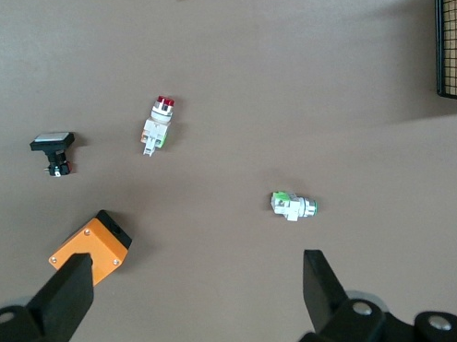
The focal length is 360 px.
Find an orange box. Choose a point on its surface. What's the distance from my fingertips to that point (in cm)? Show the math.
Where the fingertips would meet: at (200, 259), depth ≈ 16.4 cm
Orange box: at (102, 238), depth ≈ 49.0 cm
Forward = object depth − fingertip depth = 49.0 − 16.4 = 32.6 cm
Right of the fingertips ≈ -15.5 cm
Down from the fingertips ≈ 9.4 cm
Total distance = √(forward² + right² + down²) = √(32.6² + (-15.5)² + 9.4²) = 37.3 cm
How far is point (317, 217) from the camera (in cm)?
55.0
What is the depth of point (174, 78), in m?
0.509
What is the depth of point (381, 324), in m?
0.098
